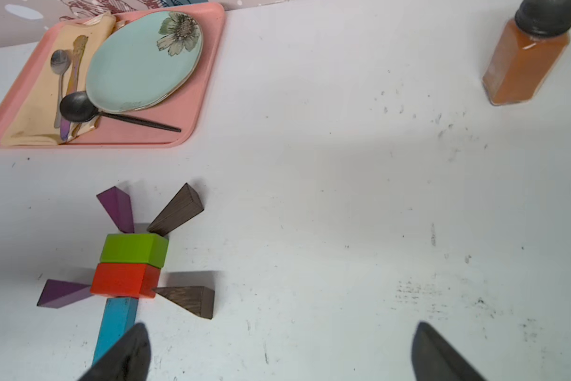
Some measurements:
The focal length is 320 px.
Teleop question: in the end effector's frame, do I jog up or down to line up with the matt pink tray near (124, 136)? down
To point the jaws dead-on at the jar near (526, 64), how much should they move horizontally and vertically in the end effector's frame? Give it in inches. 9.1 inches to the right, 1.1 inches up
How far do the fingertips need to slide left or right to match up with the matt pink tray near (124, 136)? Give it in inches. 9.1 inches to the left
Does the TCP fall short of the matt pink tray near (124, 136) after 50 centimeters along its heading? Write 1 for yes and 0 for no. 0
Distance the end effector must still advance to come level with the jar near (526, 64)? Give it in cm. ~24.7 centimeters
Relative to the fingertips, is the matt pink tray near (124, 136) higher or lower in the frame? higher
